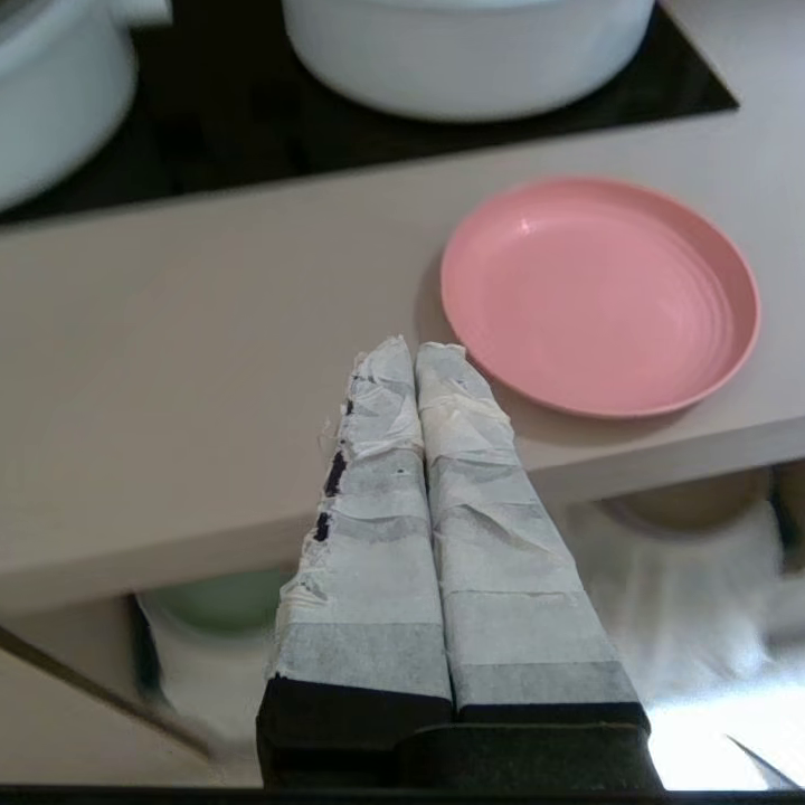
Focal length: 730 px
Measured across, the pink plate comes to 192 mm.
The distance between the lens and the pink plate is 459 mm.
